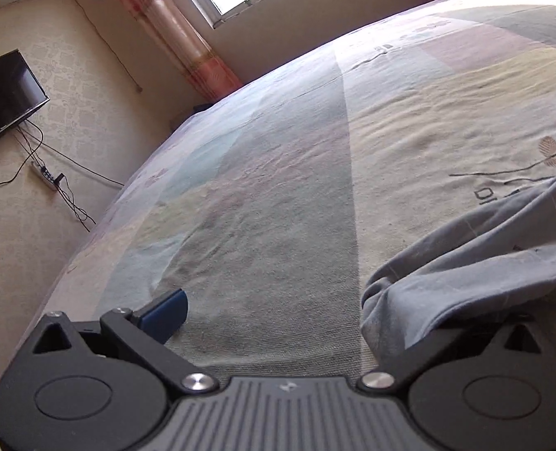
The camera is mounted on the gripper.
> So how far away from us is the spot at pixel x=220, y=11 in this picture? Roughly is fine. Tell me briefly.
Somewhere near 2.0 m.
> which is deeper the spot at pixel x=445, y=12 or the spot at pixel x=240, y=72
Tell me briefly.
It would be the spot at pixel x=240, y=72.
> Which of the spot at pixel x=114, y=177 and the spot at pixel x=262, y=32 is at the greater distance from the camera? Tell me briefly.
The spot at pixel x=262, y=32 is farther.
> Is the spot at pixel x=208, y=79 at less than 1 m from the camera?
no
> What's the distance from my viewpoint to the spot at pixel x=288, y=3? Roughly is fine. Tell me briefly.
Somewhere near 1.8 m.
